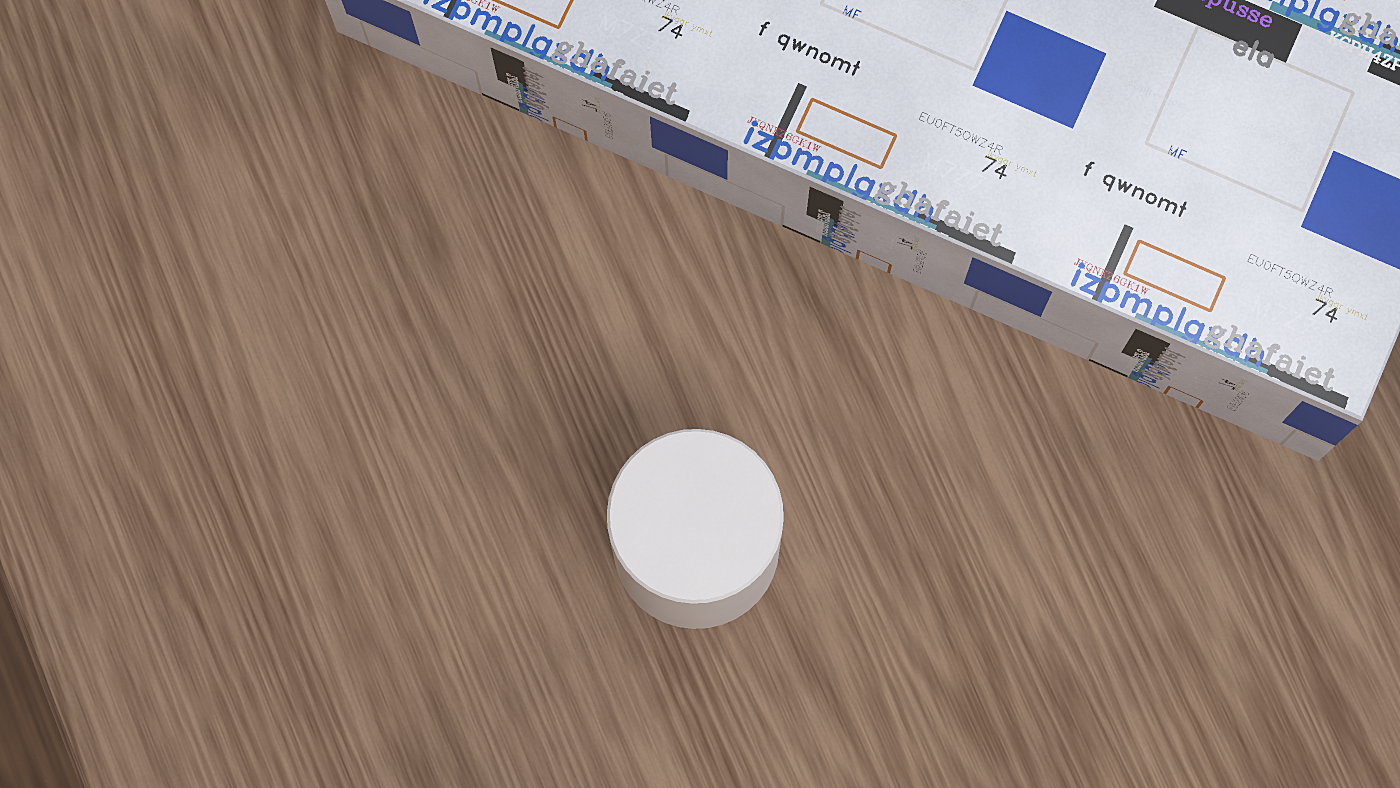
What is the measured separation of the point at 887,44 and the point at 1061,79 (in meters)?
0.046

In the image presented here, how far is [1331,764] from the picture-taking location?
2.597 feet

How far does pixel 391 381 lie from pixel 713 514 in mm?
111

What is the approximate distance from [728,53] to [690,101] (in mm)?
16

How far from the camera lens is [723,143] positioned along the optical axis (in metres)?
0.770

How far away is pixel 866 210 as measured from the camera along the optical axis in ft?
2.527

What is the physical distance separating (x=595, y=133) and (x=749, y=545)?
0.133 meters

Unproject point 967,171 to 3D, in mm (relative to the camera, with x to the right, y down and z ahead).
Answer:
(69, -57, 766)

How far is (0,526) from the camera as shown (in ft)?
2.645

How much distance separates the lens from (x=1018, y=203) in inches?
30.09

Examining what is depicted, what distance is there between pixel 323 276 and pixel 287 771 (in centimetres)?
13.5

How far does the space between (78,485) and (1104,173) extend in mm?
287

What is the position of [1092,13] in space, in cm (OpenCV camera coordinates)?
(10.2, -9.9, 77.5)

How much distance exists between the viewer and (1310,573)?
2.632ft

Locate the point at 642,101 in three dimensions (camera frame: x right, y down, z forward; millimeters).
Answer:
(-15, -75, 770)

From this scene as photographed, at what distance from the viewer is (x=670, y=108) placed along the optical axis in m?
0.770

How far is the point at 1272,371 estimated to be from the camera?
0.755 m

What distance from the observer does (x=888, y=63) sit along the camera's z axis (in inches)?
30.40
